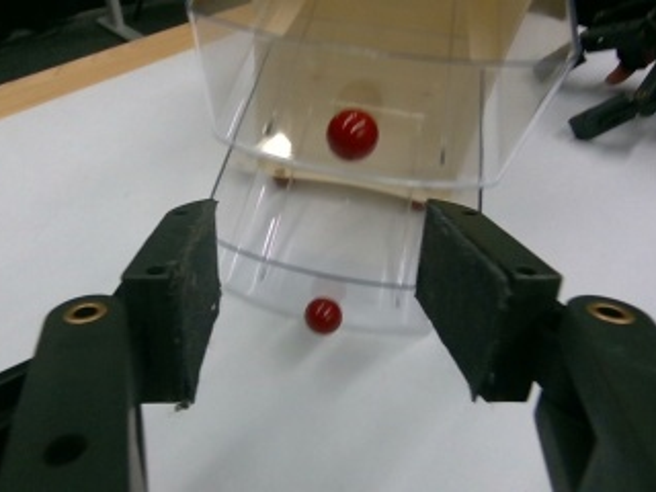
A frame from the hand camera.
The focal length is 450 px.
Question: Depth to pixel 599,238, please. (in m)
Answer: approx. 0.305 m

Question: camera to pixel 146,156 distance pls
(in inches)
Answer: approx. 12.6 in

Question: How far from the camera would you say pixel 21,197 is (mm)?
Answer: approx. 278 mm

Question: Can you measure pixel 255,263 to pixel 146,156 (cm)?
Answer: approx. 13.3 cm

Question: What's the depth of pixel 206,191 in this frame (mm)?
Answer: approx. 300 mm

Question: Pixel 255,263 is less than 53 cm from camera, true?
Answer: yes

